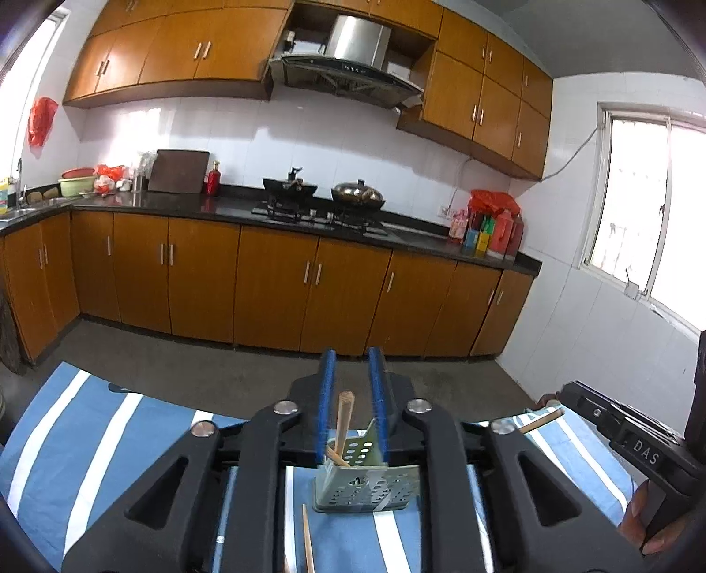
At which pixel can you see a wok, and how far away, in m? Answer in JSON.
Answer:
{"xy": [289, 187], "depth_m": 1.288}

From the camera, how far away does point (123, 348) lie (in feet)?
3.59

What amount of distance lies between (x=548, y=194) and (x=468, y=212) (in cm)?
67.9

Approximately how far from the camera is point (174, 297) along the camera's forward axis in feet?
4.00

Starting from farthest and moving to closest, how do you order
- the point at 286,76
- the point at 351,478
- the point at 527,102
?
the point at 527,102 > the point at 286,76 > the point at 351,478

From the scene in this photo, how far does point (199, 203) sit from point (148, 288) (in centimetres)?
53.9

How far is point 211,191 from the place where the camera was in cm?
149.7

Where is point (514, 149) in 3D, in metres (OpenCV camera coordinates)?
(1.145, -0.962, 1.492)

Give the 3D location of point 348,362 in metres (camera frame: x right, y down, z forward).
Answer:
(-0.022, 0.464, 1.605)

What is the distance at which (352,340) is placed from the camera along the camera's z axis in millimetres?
1559

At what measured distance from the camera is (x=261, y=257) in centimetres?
125.1

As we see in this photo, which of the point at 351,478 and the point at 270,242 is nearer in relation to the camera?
the point at 351,478

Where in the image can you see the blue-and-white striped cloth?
(80, 445)

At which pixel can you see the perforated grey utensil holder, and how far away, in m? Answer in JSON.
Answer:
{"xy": [366, 485], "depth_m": 0.228}

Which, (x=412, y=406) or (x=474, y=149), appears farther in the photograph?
(x=474, y=149)

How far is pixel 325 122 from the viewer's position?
1.56 metres

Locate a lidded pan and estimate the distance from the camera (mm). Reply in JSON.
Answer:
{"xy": [358, 194], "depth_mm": 1431}

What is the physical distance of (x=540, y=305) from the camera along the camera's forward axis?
161.1 cm

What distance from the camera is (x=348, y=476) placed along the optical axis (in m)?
0.21

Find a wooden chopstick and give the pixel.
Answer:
[343,423]

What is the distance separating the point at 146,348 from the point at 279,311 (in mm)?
827

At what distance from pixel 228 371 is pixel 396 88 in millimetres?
1766
